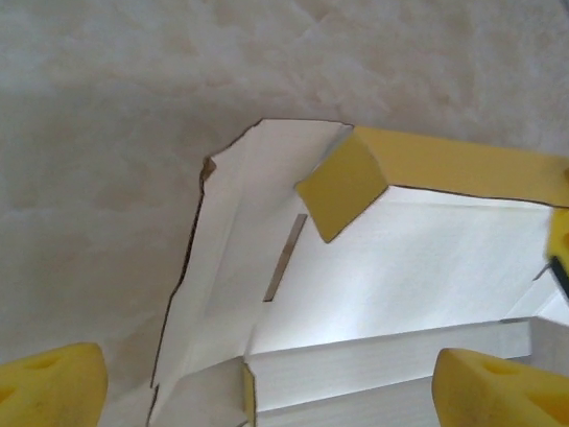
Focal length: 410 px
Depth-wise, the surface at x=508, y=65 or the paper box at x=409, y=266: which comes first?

paper box at x=409, y=266

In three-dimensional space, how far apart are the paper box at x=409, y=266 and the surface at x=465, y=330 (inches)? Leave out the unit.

5.0

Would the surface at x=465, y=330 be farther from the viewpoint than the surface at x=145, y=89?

Yep.

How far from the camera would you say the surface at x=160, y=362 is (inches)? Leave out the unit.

7.2

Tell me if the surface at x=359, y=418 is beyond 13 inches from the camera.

Nope.

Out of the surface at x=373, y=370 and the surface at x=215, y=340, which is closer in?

surface at x=215, y=340

